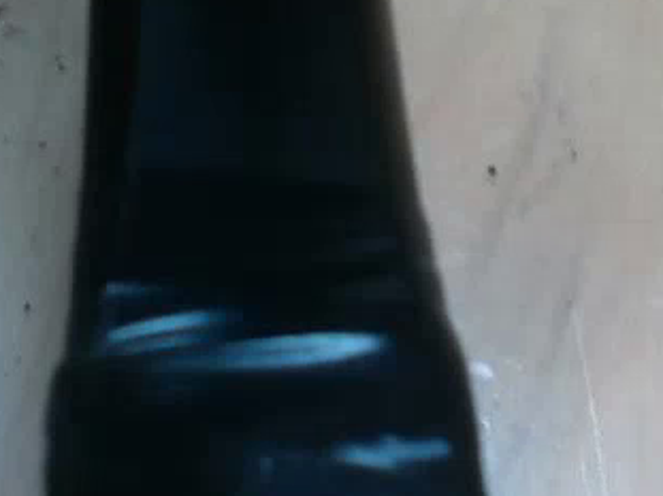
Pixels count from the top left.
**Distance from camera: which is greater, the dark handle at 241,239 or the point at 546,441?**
The point at 546,441.

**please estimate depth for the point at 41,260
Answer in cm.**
Approximately 20.9 cm.

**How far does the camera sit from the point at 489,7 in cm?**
Approximately 23.2 cm.

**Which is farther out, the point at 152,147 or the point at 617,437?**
The point at 617,437.

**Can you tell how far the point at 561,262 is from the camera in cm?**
Approximately 22.0 cm.

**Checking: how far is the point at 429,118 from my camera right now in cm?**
Approximately 22.5 cm.

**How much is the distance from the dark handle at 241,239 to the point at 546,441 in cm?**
Approximately 13.0 cm.

